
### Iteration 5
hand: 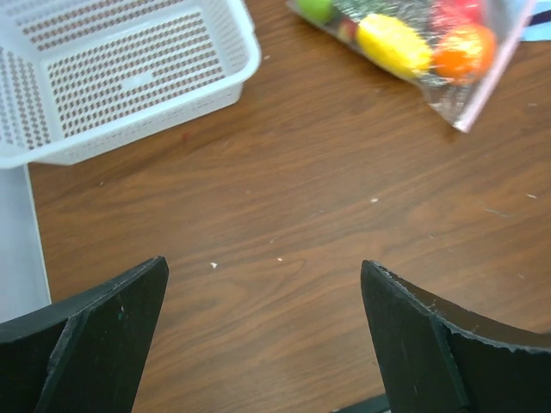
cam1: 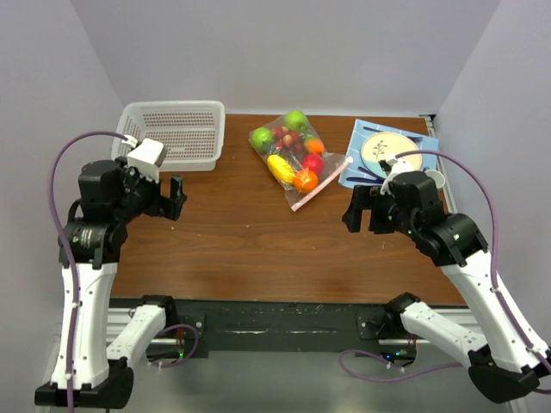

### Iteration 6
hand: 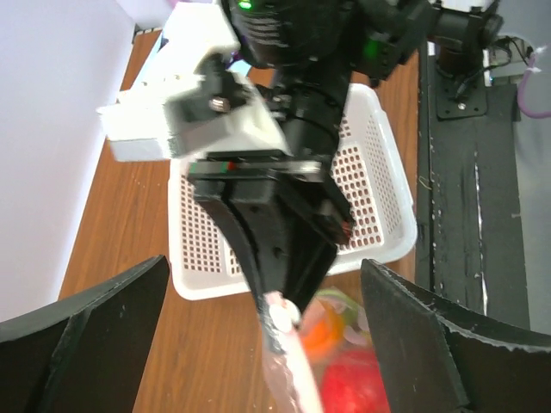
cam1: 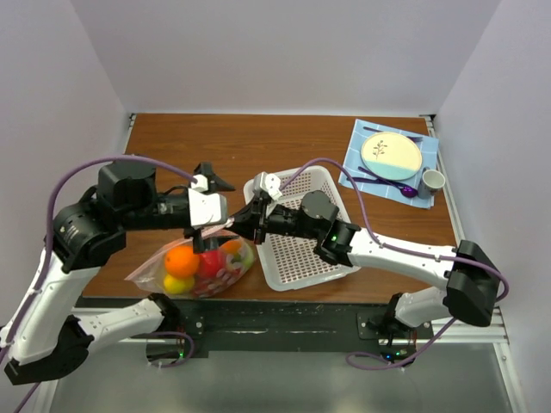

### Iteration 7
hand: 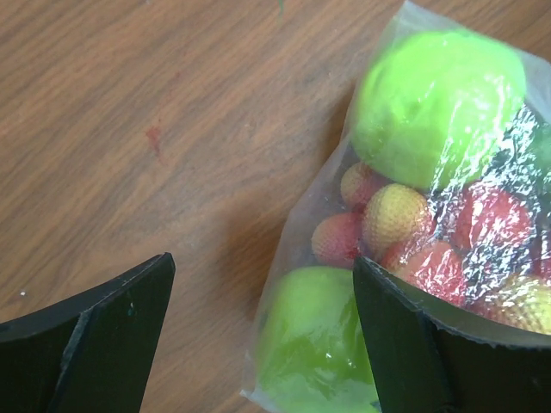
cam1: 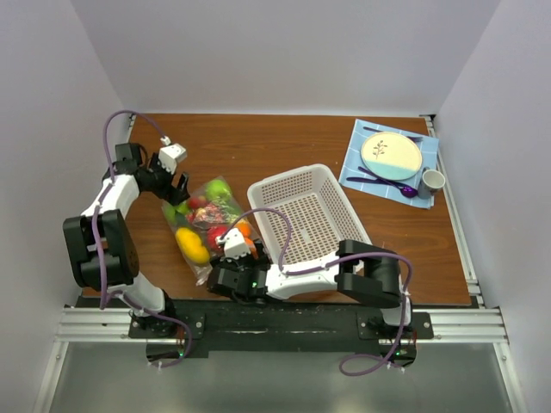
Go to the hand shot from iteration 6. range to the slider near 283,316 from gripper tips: 2.2 inches.
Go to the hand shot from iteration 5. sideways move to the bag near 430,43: Right: 8.4 inches.
